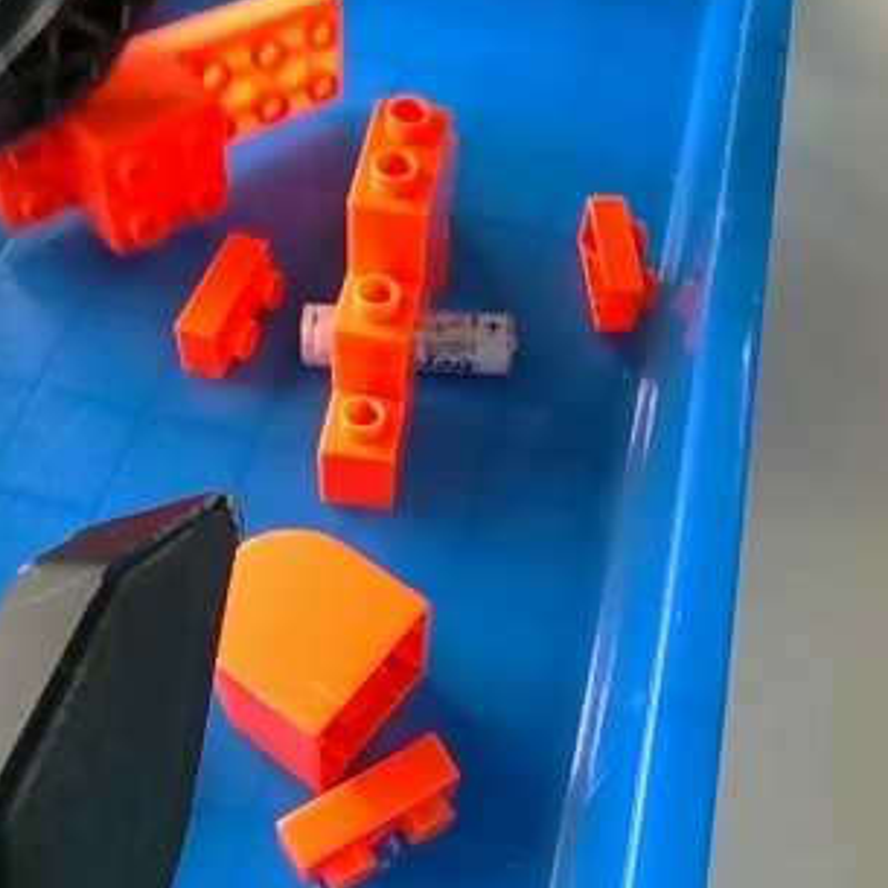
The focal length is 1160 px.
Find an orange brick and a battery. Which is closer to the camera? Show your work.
Orange brick: at (333, 837), depth ≈ 17.5 cm
Battery: at (455, 342), depth ≈ 23.7 cm
Depths: 17.5 < 23.7
Closer: orange brick
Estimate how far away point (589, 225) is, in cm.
26.0
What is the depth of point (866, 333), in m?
0.272
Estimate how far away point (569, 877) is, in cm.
18.9
